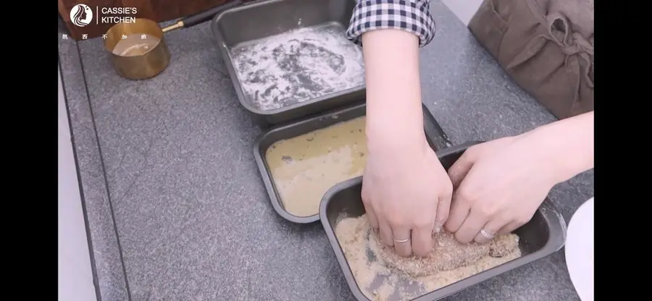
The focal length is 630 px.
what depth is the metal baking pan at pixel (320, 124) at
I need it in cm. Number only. 77.9
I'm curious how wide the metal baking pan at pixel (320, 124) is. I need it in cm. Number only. 12.3
